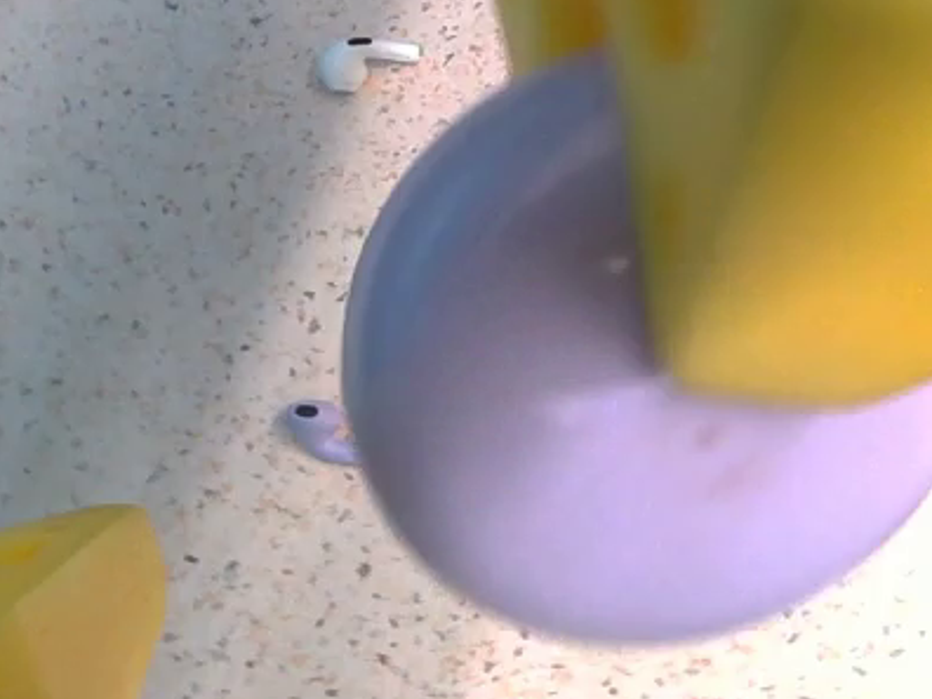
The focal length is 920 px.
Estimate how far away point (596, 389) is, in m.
0.06
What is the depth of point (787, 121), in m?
0.04
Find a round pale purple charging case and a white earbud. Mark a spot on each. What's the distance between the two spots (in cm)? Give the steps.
Round pale purple charging case: pixel (636, 441), depth ≈ 6.1 cm
White earbud: pixel (365, 57), depth ≈ 29.4 cm
Offset in the image plane ≈ 9.2 cm
Depth offset = 29.4 - 6.1 = 23.3 cm
Distance = √(offset in the image plane² + depth offset²) = √(9.2² + 23.3²) = 25.1 cm
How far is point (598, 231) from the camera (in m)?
0.06
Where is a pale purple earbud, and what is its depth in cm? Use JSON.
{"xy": [318, 424], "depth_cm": 25.2}
